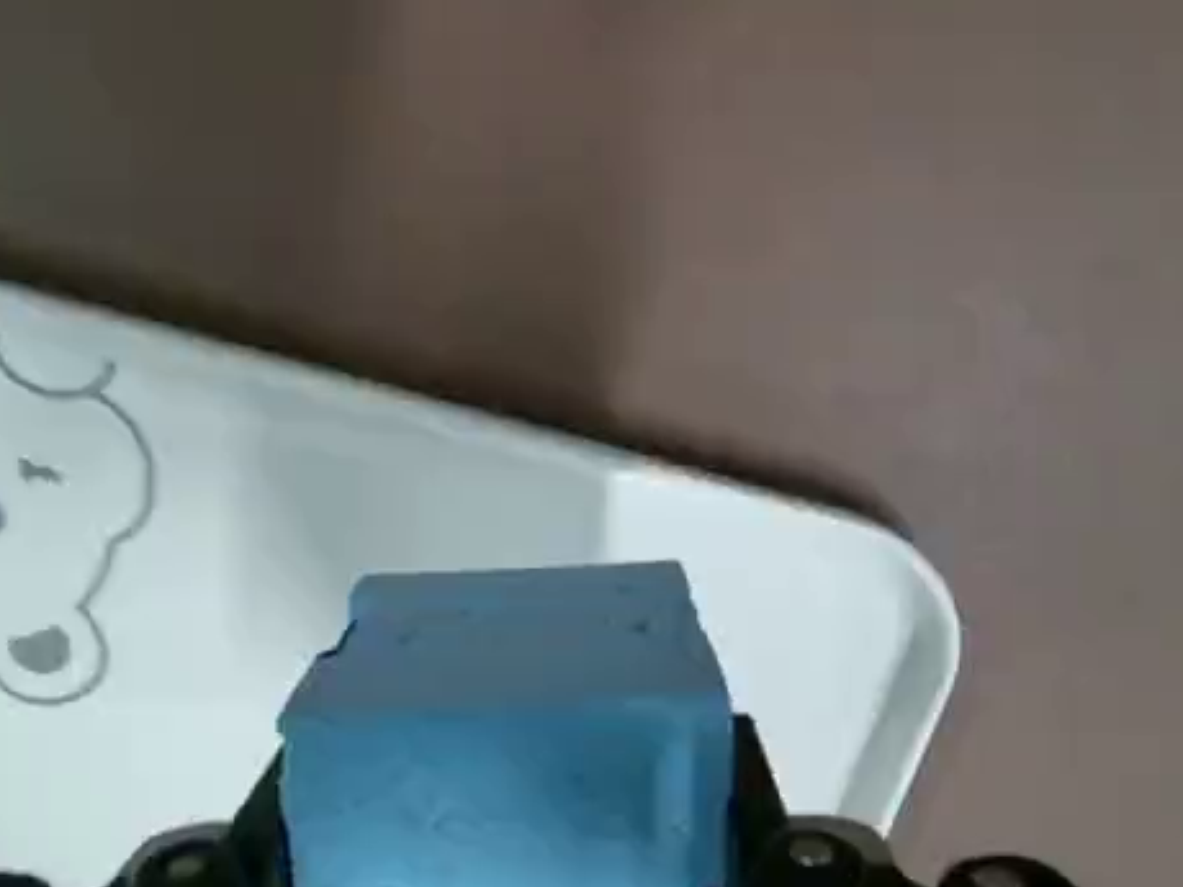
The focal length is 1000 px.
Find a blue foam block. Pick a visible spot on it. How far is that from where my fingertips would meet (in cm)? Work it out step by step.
Where the fingertips would meet: at (532, 757), depth: about 15.6 cm
Blue foam block: at (507, 782), depth: about 11.8 cm
Forward = object depth - fingertip depth = 11.8 - 15.6 = -3.8 cm
Right of the fingertips: about -0.1 cm
Down from the fingertips: about -1.0 cm
Straight-line distance = sqrt(forward^2 + right^2 + down^2) = sqrt((-3.8)^2 + (-0.1)^2 + (-1.0)^2) = 3.9 cm
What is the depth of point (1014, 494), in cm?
21.6
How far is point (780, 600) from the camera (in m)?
0.222
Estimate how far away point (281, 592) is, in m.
0.225
